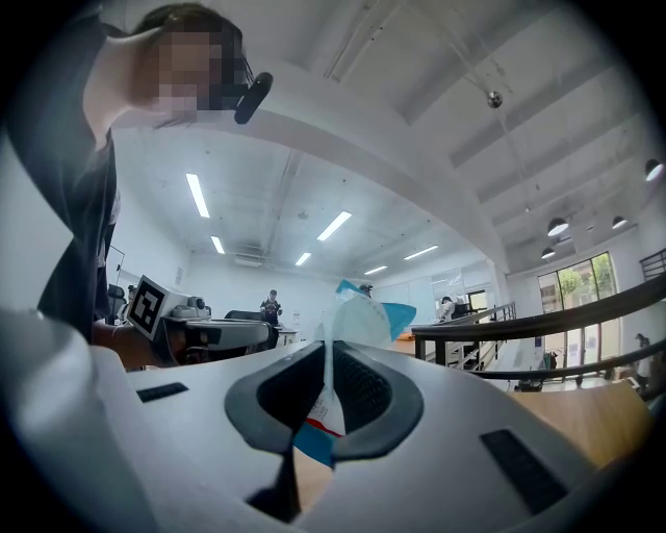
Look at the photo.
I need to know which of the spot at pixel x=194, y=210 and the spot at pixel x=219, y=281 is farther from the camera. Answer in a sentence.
Between the spot at pixel x=194, y=210 and the spot at pixel x=219, y=281, the greater distance from the camera belongs to the spot at pixel x=219, y=281.
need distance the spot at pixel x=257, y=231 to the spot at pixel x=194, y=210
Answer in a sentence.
The direct distance between the spot at pixel x=257, y=231 and the spot at pixel x=194, y=210 works out to 6.1 feet.
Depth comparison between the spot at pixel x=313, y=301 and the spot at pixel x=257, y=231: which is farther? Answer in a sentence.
Of the spot at pixel x=313, y=301 and the spot at pixel x=257, y=231, the more remote from the camera is the spot at pixel x=313, y=301.
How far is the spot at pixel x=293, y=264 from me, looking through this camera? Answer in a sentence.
Judging by eye, the spot at pixel x=293, y=264 is 21.1 feet from the camera.
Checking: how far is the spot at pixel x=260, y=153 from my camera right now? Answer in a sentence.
The distance between the lens and the spot at pixel x=260, y=153 is 7.1 feet.
